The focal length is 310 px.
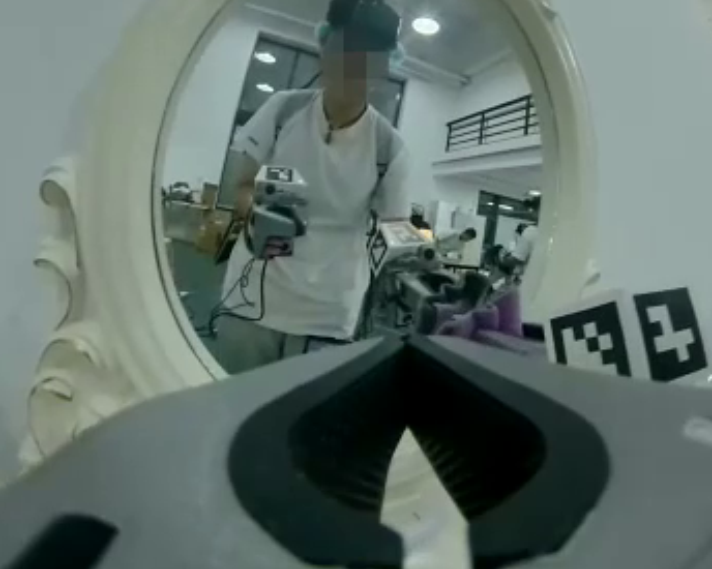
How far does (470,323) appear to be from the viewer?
1.030 feet

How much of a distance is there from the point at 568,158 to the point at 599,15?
268 millimetres

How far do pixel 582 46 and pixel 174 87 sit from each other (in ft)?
1.644

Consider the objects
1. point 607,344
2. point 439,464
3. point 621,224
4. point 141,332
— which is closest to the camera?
point 439,464

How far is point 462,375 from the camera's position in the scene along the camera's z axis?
0.086 metres

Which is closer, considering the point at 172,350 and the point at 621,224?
the point at 172,350

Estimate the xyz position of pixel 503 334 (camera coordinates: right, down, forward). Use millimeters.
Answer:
(146, 55, 303)

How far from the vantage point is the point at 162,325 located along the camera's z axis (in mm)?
254

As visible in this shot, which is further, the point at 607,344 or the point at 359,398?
the point at 607,344

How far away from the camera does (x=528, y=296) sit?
38.9 centimetres

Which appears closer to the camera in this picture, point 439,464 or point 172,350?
point 439,464

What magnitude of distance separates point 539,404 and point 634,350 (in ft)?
0.408

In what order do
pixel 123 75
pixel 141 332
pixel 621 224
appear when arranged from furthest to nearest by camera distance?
pixel 621 224 > pixel 141 332 > pixel 123 75

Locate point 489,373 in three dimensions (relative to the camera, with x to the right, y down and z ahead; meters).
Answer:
(0.036, 0.026, 0.086)

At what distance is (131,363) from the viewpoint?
0.813ft

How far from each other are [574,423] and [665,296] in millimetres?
151

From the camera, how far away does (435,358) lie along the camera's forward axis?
0.097 meters

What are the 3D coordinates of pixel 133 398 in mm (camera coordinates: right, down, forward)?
(-195, 110, 261)

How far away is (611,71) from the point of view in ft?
1.001

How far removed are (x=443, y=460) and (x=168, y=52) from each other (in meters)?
0.310

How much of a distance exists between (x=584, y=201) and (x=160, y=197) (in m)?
0.479

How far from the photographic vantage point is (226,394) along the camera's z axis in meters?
0.084

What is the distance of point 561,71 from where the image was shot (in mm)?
277
